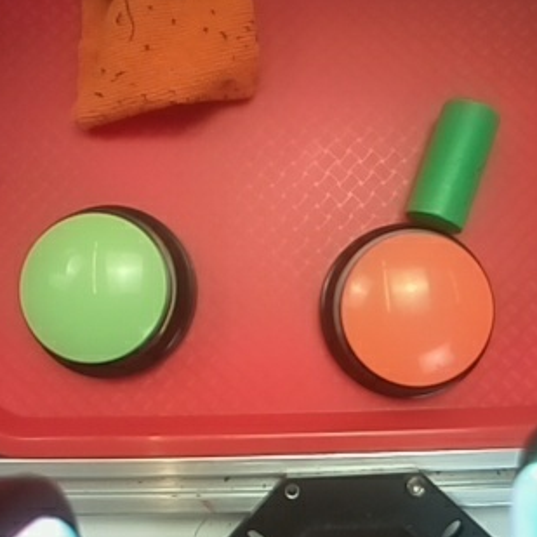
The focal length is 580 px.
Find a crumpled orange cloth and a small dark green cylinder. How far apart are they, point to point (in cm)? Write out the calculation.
Crumpled orange cloth: at (164, 14), depth ≈ 27.2 cm
Small dark green cylinder: at (452, 164), depth ≈ 27.7 cm
Gap in the image plane ≈ 15.7 cm
Depth gap = 27.7 - 27.2 = 0.5 cm
Straight-line distance = √(gap in the image plane² + depth gap²) = √(15.7² + 0.5²) = 15.7 cm
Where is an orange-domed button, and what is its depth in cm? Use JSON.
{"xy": [412, 306], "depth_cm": 26.9}
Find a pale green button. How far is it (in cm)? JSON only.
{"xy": [101, 291], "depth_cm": 26.7}
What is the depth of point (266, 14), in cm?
30.9
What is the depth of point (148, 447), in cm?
28.6
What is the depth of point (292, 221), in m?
0.301
